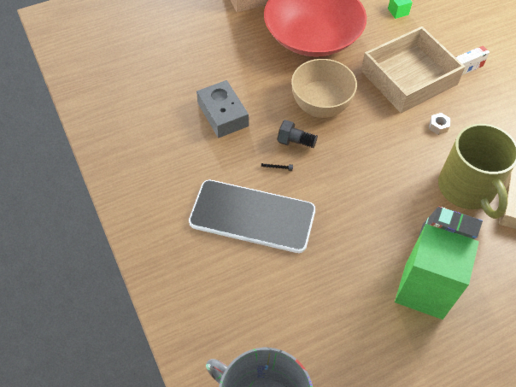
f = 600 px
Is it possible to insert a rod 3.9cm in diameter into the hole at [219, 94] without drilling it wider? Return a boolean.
false
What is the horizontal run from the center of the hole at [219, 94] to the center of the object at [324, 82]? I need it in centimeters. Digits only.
15.0
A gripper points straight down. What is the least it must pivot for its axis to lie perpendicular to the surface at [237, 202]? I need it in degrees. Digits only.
0
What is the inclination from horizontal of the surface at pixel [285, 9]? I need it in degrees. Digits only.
46
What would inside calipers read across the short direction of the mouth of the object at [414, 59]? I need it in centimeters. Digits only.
9.1
